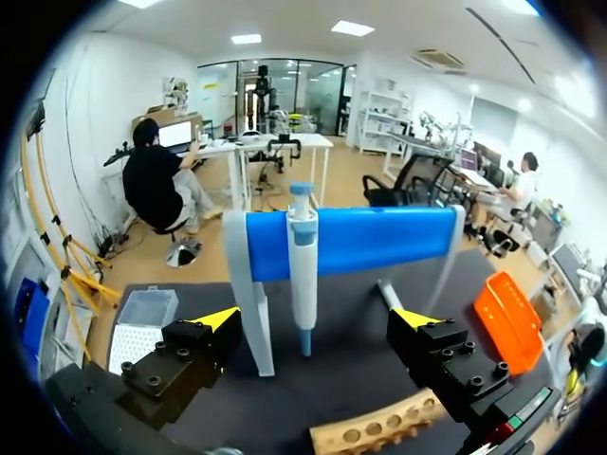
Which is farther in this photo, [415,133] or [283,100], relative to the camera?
[283,100]

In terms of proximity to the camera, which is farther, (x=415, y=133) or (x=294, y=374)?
(x=415, y=133)

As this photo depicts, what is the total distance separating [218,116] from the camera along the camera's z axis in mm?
4249

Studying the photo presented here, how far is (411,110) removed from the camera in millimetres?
3640

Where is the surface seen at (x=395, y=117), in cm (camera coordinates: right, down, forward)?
(186.2, -274.9, 374.7)

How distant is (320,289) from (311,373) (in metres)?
0.188

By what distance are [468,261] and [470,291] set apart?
14.4cm

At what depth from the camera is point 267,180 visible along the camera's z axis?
2.606 meters

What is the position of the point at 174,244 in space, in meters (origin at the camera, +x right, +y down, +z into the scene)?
(-1.240, 0.063, 1.499)

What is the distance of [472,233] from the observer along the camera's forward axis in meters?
2.016

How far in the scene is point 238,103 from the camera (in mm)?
4218

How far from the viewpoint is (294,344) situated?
0.334 m

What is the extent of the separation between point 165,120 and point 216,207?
2.171m

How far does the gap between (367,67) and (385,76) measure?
438mm

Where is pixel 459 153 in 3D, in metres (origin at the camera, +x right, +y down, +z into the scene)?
(1.516, -0.874, 1.555)

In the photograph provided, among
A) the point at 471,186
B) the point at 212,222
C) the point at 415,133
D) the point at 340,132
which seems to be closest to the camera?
the point at 471,186

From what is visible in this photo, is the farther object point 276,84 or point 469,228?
point 276,84

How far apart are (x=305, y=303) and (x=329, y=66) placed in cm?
601.0

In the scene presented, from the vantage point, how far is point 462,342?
2.40 inches

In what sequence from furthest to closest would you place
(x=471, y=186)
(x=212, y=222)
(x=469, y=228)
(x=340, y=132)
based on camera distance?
(x=340, y=132) > (x=469, y=228) > (x=212, y=222) > (x=471, y=186)

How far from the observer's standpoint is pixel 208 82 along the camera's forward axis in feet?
11.722

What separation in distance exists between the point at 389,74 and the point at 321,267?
4.921 metres

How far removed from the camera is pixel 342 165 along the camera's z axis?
331.5 cm
